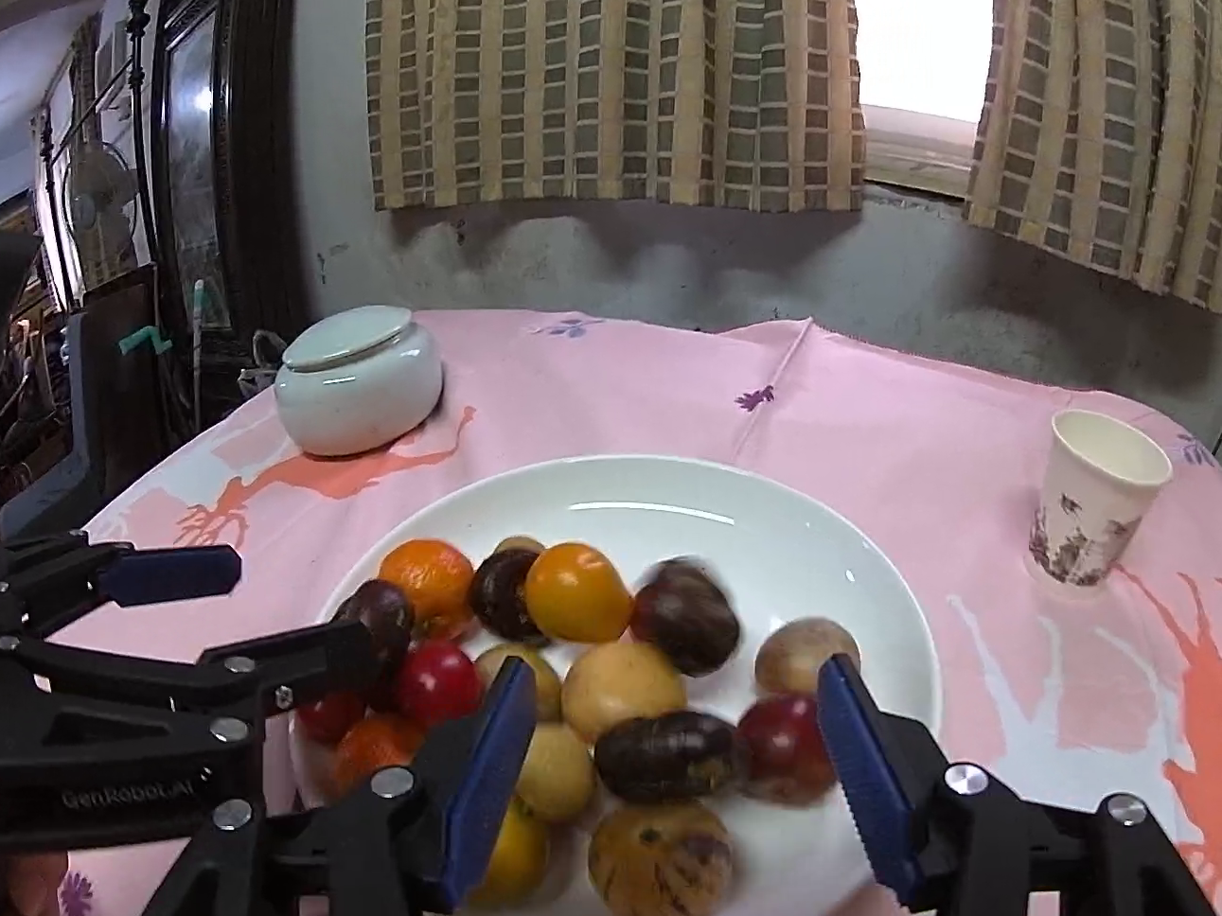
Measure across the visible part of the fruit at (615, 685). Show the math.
Real size ≈ 4.1 cm
Edge pixels: (562, 706), (670, 665)
Size in the image = √((670 - 562)² + (706 - 665)²) = 116 px
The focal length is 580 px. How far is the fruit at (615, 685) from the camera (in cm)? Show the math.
Distance from the camera = focal length × real size / size in the image = 580 × 4.1 / 116 = 20.5 cm
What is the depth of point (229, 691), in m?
0.084
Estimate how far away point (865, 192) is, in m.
0.754
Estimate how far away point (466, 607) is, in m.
0.229
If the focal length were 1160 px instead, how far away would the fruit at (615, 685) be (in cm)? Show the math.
Distance from the camera = focal length × real size / size in the image = 1160 × 4.1 / 116 = 41.0 cm
